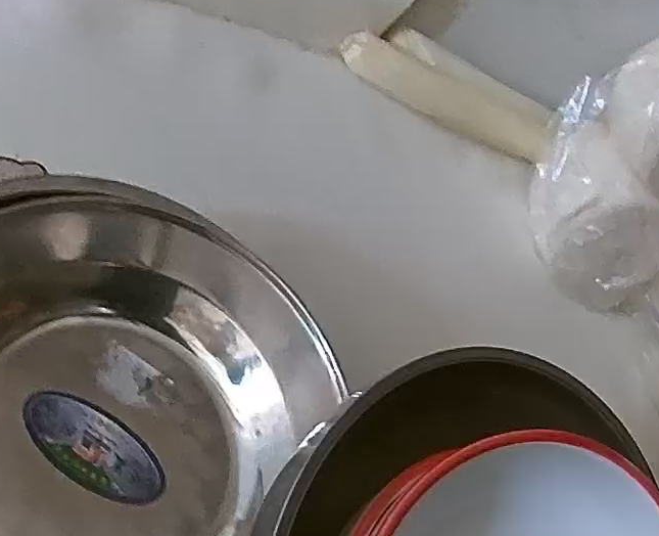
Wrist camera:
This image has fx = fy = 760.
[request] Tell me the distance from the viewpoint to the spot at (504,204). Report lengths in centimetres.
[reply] 40.5 centimetres
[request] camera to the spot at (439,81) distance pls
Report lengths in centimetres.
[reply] 39.3 centimetres
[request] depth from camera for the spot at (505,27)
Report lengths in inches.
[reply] 15.4 inches
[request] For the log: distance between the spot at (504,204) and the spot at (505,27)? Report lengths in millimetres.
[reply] 97 millimetres
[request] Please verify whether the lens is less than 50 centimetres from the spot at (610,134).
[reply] Yep
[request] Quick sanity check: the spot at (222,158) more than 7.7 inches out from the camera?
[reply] Yep
